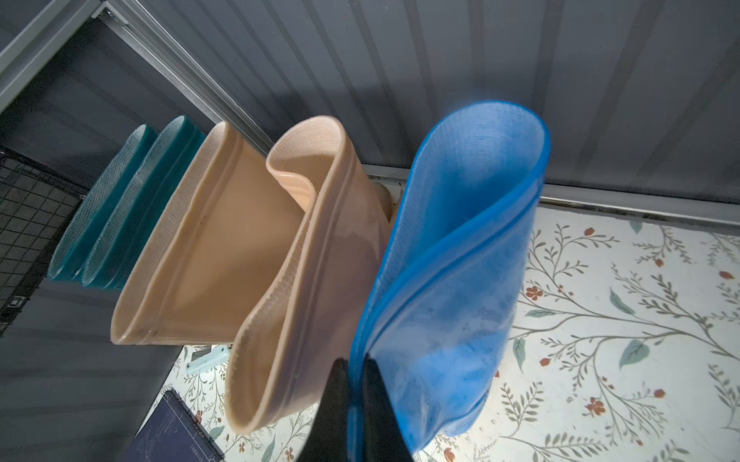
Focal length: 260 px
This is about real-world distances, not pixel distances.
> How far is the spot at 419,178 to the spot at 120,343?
~206 millimeters
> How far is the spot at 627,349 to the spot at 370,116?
~389 millimeters
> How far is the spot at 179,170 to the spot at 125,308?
~128 millimeters
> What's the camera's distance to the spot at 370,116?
~393 millimeters
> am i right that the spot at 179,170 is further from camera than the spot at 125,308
yes
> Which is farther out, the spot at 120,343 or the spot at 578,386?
the spot at 578,386
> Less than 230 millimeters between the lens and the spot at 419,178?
yes
